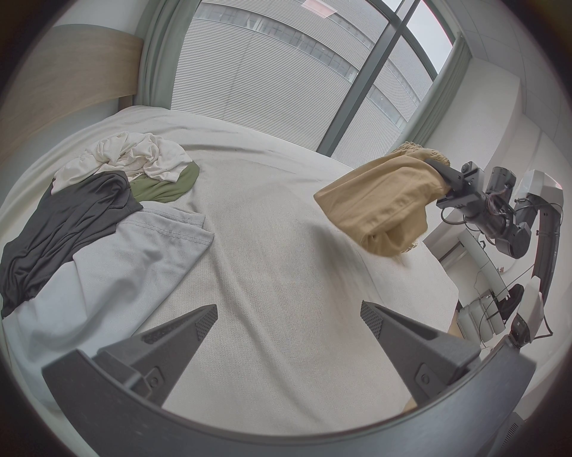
What distance separates pixel (157,330) from the camera? Reply in plain English.

1.8 inches or so.

How far does pixel (237,247) lie from the point of view of this shot? Reply in plain English.

Its depth is about 10.1 inches.

From the camera, how far is pixel (263,189)? Reply in plain English.

Close to 16.3 inches.

Give me the range from the camera to pixel (335,120). Reply in plain English.

Around 46.7 inches.

